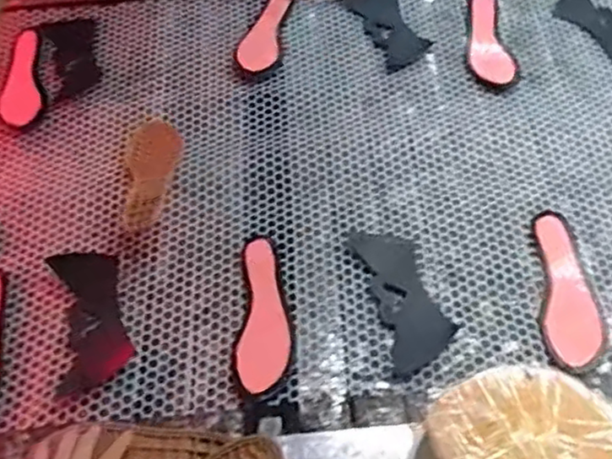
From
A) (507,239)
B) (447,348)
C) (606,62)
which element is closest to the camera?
(447,348)

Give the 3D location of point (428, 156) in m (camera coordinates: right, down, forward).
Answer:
(0.188, -0.112, 1.012)

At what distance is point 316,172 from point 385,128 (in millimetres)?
140

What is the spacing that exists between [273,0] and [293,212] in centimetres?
44.4

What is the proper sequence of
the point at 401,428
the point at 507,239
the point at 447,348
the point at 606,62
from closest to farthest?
the point at 401,428, the point at 447,348, the point at 507,239, the point at 606,62

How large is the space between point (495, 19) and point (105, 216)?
736mm

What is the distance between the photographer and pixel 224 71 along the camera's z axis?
1.133m

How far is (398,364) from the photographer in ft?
2.702

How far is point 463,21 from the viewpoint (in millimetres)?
1154

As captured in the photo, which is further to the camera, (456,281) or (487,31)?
(487,31)

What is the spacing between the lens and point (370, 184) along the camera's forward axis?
0.983m

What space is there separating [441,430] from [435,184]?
414 millimetres

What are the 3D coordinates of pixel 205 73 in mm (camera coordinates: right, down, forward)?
(-172, -266, 1135)

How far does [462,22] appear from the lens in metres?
1.153

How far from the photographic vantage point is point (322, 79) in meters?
1.107

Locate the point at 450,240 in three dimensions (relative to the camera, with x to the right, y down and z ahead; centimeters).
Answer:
(20.2, 1.5, 91.9)

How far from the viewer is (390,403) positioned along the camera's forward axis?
0.803 meters

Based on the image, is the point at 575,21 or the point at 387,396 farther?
the point at 575,21

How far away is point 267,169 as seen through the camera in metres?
1.007

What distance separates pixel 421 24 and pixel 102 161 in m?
0.592

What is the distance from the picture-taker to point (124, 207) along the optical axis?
96.4 cm

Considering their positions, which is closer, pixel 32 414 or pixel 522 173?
pixel 32 414

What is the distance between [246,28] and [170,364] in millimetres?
620
